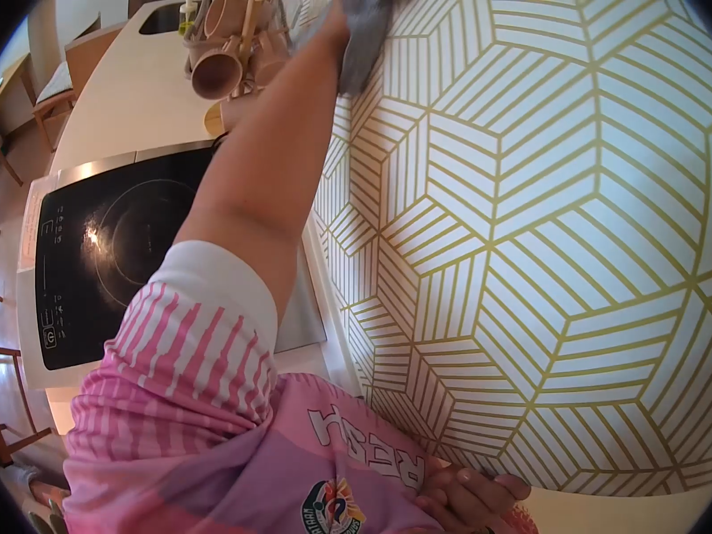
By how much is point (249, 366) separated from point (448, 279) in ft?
0.489

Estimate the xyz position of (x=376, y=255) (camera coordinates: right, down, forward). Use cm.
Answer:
(2.1, -1.2, 28.1)

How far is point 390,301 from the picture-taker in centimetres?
27.2

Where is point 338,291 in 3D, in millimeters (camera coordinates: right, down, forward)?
(-25, 34, 385)

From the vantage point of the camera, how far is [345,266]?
350 millimetres

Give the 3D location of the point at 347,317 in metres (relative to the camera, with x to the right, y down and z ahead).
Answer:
(-0.012, 0.070, 0.373)

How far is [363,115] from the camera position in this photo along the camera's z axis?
257 millimetres

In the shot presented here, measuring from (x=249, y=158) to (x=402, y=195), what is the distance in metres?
0.129

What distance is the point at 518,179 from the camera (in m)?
0.131

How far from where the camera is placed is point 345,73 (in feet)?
0.689

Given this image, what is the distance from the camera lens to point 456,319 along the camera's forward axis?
195mm

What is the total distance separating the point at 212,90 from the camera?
0.336m

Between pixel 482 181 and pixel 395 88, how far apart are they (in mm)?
126

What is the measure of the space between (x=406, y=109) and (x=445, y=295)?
0.514ft

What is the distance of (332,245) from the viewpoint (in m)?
0.377

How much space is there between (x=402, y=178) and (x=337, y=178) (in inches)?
5.18

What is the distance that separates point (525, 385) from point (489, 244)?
98 millimetres

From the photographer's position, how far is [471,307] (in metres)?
0.180
